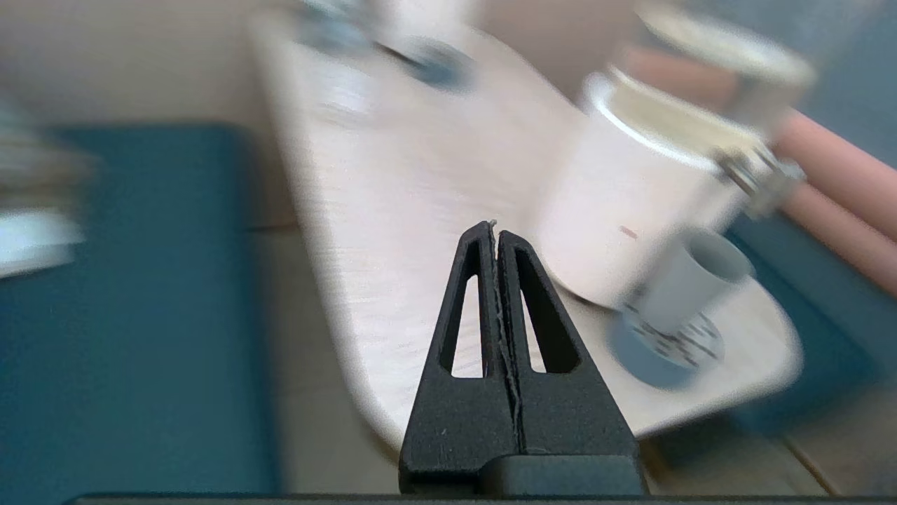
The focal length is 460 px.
What would the unmarked cup @ (699,268) measure tip to tip? Round it. Tell me briefly.

Best guess, 0.13 m.

Let's figure out how wide the unmarked cup @ (699,268) is. Round it. Tell me briefly.

Around 0.07 m across.

